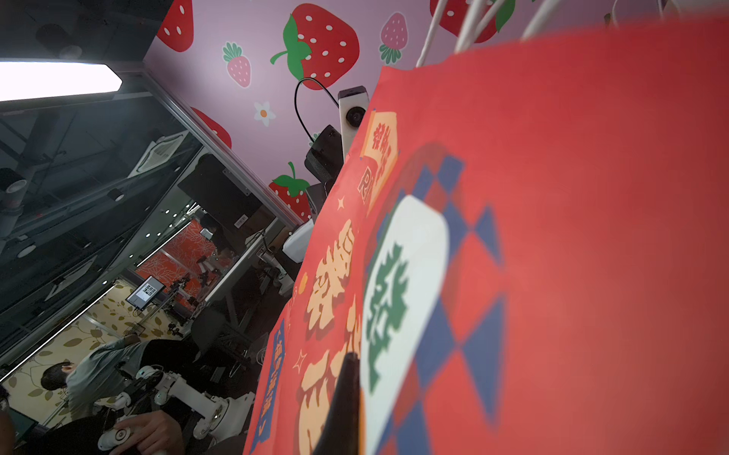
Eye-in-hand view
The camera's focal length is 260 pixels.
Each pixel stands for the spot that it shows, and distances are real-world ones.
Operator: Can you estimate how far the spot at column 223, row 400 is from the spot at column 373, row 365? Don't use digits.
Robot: One hundred twelve centimetres
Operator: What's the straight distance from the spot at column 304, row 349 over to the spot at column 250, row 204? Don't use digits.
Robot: Ninety centimetres
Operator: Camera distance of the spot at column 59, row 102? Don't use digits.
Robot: Forty-seven centimetres
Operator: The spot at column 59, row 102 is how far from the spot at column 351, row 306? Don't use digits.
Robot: Seventy-one centimetres
